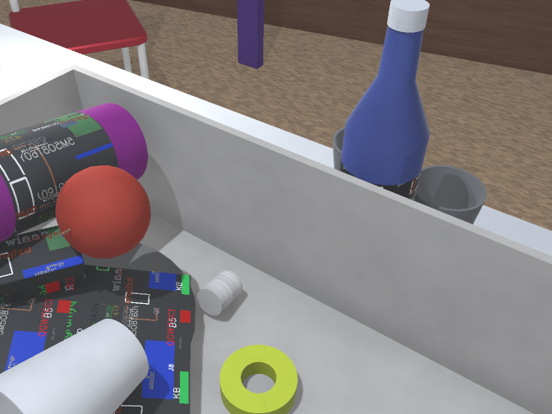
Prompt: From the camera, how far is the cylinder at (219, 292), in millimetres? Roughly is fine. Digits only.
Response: 566

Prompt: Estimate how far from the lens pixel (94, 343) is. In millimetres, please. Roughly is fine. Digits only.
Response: 424

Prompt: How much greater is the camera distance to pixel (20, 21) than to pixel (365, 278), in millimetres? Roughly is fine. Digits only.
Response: 1495

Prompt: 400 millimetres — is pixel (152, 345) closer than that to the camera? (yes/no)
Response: no

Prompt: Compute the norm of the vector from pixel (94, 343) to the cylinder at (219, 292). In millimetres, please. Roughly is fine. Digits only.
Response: 164

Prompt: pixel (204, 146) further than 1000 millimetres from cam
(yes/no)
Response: no

